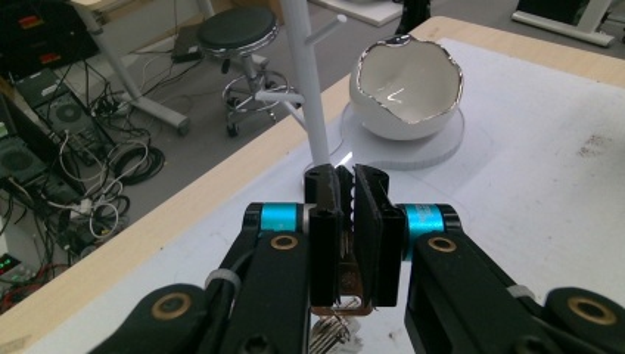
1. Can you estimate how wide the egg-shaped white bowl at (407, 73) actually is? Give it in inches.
5.2 inches
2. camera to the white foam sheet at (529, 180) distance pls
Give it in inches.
14.6 inches
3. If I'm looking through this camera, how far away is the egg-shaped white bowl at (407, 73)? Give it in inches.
16.8 inches
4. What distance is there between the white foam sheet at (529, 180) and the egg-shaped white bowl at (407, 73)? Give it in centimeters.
19.9 centimeters
